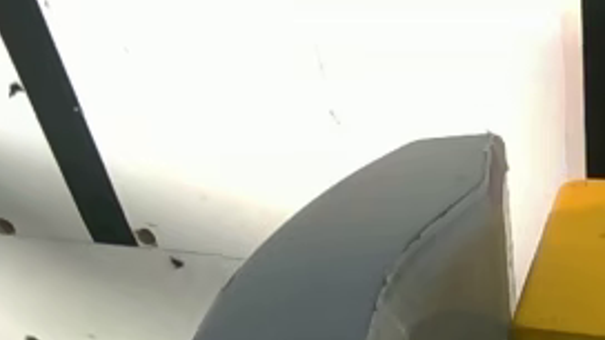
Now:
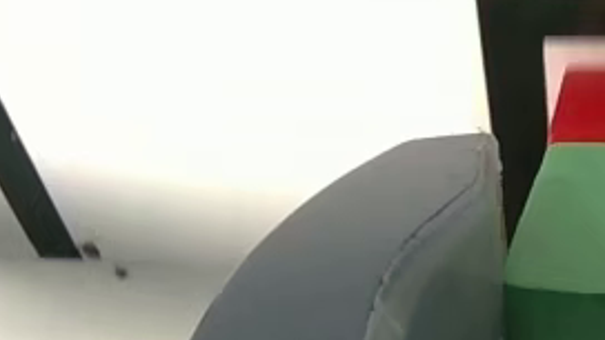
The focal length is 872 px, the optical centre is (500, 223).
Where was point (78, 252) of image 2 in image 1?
[134, 238]
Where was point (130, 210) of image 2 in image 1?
[190, 195]
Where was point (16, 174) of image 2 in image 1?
[76, 152]
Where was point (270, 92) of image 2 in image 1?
[348, 74]
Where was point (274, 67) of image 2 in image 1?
[355, 47]
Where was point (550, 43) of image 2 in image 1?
out of view
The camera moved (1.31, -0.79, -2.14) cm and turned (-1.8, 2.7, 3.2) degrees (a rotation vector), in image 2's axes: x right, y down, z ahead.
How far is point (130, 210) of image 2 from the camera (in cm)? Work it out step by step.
Same point in image 1: (190, 195)
Lens distortion: small
Without the rotation = (190, 195) rotated by (1.8, -2.7, -3.2) degrees = (141, 186)
Parallax in y = 186 - 210 = -24 px
Pixels from centre = 186 - 223 = -37 px
Depth = (focal length × move down - pixels from centre × move ahead) / parallax = (872 × (-0.79) - (-37) × (-2.14)) / (-24) = (-688.88 - 79.18) / (-24) = -768.06 / (-24) = 32.0 cm
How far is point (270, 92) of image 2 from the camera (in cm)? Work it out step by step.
Same point in image 1: (348, 74)
Lens distortion: small
Without the rotation = (348, 74) rotated by (1.8, -2.7, -3.2) degrees = (295, 54)
Parallax in y = 54 - 92 = -38 px
Pixels from centre = 54 - 223 = -169 px
Depth = (focal length × move down - pixels from centre × move ahead) / parallax = (872 × (-0.79) - (-169) × (-2.14)) / (-38) = (-688.88 - 361.66) / (-38) = -1050.54 / (-38) = 27.6 cm
